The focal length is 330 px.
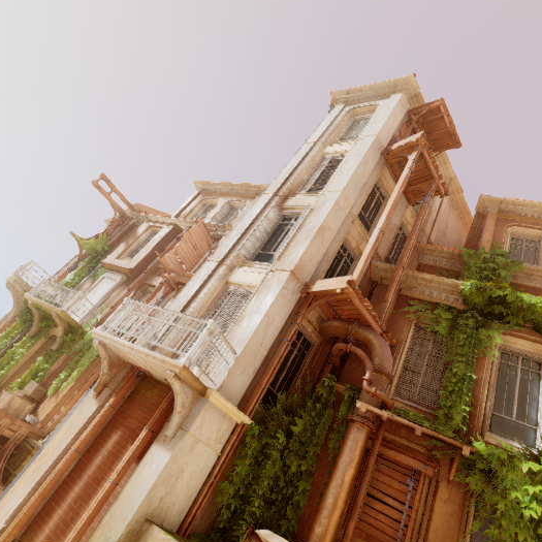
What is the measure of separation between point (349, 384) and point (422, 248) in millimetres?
8551

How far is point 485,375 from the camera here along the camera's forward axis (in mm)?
8592

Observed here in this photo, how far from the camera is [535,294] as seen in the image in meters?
12.5

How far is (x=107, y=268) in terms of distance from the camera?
19485 millimetres

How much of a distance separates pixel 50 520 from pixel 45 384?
9.75 metres

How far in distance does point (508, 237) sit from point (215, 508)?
51.1 ft

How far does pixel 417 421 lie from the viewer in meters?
7.60

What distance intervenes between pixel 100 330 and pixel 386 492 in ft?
25.4

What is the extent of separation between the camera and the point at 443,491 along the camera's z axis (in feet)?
23.0

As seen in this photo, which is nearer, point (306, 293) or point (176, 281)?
point (306, 293)

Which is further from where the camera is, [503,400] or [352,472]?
[503,400]

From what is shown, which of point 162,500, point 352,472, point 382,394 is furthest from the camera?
point 382,394

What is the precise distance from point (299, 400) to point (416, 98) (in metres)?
14.8

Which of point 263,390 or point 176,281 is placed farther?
point 176,281

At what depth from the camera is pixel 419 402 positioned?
8.67 metres

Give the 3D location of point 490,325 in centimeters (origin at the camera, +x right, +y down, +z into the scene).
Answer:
(634, 159, 945)

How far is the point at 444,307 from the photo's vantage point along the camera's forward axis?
1010 cm

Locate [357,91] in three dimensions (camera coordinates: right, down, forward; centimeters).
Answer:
(427, -879, 1686)

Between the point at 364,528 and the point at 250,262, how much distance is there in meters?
7.53

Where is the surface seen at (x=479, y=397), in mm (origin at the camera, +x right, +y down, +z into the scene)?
(5300, 3237, 8210)

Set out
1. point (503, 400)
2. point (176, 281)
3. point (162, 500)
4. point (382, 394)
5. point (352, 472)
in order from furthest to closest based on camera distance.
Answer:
point (176, 281)
point (503, 400)
point (382, 394)
point (352, 472)
point (162, 500)

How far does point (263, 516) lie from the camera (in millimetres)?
6748

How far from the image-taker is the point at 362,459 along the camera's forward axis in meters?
7.80
